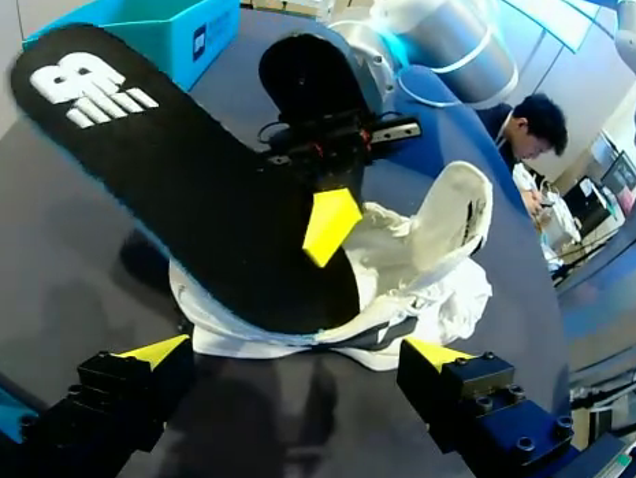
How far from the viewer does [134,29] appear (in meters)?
0.230

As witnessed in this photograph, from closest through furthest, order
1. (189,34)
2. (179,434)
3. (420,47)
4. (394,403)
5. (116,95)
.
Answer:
(116,95) → (179,434) → (394,403) → (420,47) → (189,34)

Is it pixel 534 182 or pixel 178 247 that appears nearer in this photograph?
pixel 178 247

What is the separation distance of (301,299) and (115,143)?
109mm

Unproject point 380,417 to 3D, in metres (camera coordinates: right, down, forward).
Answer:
(0.057, 0.156, 0.216)

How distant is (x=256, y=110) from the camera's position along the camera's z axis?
390 mm

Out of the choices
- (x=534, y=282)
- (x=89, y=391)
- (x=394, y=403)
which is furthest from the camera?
(x=534, y=282)

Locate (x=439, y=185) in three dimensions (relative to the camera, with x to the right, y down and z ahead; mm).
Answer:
(73, -31, 161)

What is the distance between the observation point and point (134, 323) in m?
0.202

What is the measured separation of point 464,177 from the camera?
0.468 ft

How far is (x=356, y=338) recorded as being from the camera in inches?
7.92

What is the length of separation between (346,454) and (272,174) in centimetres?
22.2

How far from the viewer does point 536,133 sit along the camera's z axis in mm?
761

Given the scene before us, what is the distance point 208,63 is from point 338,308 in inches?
19.23

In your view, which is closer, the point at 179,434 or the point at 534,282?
the point at 179,434

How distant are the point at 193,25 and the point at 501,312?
0.571 metres

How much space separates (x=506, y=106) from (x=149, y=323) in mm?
1294

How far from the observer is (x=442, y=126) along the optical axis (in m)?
0.524

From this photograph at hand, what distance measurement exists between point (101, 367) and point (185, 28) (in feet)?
1.321

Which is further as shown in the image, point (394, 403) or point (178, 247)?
point (394, 403)

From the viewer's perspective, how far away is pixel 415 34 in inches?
9.35

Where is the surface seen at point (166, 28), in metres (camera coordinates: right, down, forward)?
(-0.175, -0.250, 0.240)

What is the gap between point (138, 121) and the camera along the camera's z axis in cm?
8.2
